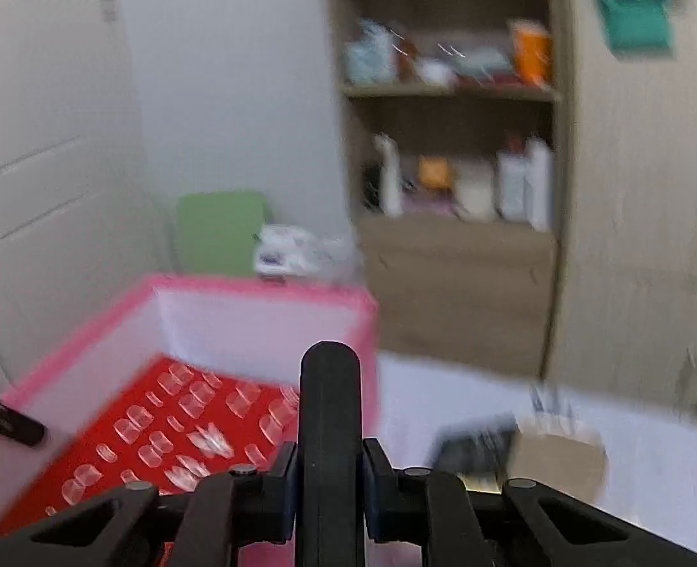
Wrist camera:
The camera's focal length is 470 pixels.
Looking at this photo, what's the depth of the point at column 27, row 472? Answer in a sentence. The point at column 27, row 472 appears at a camera distance of 251 mm.
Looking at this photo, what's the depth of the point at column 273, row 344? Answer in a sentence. The point at column 273, row 344 appears at a camera distance of 404 mm.
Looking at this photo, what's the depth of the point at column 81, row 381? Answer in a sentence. The point at column 81, row 381 appears at a camera distance of 310 mm.
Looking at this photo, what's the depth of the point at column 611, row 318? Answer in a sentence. The point at column 611, row 318 appears at a camera distance of 983 mm.
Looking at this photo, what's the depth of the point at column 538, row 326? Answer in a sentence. The point at column 538, row 326 appears at a camera distance of 1083 mm.
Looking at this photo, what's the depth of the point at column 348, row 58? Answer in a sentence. The point at column 348, row 58 appears at a camera distance of 1014 mm.
